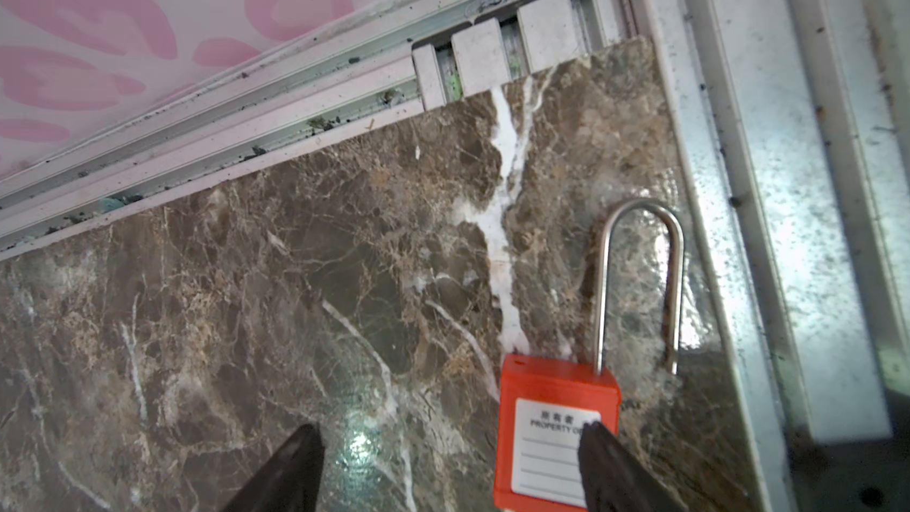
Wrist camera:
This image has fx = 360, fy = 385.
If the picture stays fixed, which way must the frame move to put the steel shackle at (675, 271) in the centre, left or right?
Right
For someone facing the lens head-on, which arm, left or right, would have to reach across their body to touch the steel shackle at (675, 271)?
Right
